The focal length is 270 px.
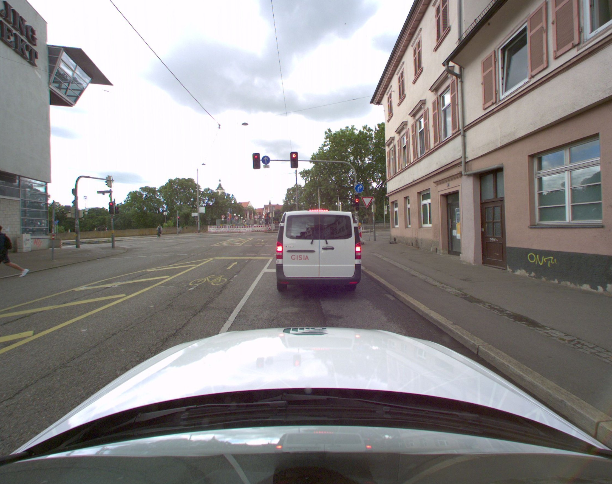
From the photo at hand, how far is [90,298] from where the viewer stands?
18.8ft

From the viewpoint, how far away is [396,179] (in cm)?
1718

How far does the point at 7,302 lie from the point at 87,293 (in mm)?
1350

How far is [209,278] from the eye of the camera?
7.73 metres

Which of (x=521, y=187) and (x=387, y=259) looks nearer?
(x=521, y=187)

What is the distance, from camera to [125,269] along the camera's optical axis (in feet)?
31.7

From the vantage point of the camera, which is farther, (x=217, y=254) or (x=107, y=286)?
(x=217, y=254)

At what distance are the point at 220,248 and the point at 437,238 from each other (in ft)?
37.5

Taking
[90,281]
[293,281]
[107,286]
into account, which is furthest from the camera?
[90,281]

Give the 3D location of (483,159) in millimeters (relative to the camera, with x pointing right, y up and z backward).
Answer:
(5645, 2597, -8444)

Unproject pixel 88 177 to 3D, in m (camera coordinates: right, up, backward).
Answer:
(-18.77, 5.49, -22.34)

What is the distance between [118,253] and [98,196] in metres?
4.86

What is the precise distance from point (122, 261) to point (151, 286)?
263 inches

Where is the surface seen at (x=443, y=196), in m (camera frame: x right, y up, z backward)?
(5.84, 1.92, -11.32)

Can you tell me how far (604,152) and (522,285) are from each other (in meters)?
3.00

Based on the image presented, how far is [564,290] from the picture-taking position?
565 cm

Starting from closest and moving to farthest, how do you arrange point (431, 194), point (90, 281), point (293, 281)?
point (293, 281) < point (90, 281) < point (431, 194)

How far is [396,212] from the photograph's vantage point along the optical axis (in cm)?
1889

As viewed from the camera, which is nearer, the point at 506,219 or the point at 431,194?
the point at 506,219

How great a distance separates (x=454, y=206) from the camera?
451 inches

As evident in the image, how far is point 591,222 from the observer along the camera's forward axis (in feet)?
18.4

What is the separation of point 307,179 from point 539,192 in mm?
41230

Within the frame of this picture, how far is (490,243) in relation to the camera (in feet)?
28.8
